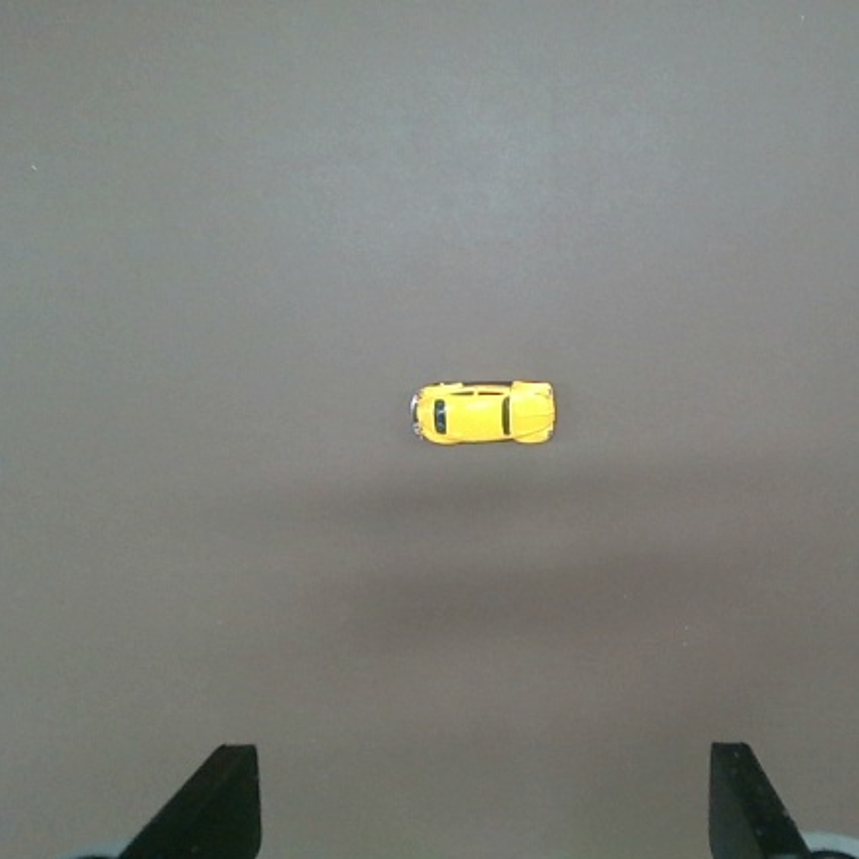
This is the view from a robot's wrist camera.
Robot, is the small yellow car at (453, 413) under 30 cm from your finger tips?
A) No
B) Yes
A)
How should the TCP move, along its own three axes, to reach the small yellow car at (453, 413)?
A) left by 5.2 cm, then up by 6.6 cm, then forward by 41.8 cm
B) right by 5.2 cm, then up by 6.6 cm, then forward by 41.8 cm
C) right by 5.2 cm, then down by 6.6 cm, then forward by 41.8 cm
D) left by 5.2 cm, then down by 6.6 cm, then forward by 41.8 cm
A)
